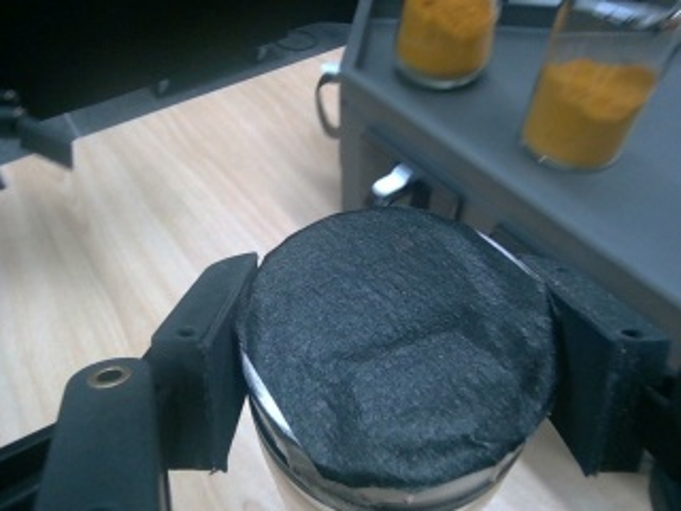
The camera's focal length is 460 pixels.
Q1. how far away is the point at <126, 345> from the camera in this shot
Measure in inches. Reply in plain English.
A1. The z-distance from the camera to the point at <126, 345> is 13.9 inches.

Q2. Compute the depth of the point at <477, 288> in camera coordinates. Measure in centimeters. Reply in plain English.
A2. Along the camera's viewing axis, the point at <477, 288> is 8.6 centimeters out.

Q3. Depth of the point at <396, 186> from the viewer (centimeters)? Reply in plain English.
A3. In camera coordinates, the point at <396, 186> has a depth of 28.9 centimeters.

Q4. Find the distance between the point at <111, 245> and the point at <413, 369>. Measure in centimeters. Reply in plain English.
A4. The estimated distance from the point at <413, 369> to the point at <111, 245> is 42.4 centimeters.

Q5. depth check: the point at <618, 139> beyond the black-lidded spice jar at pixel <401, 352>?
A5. Yes

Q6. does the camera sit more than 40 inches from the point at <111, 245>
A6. No

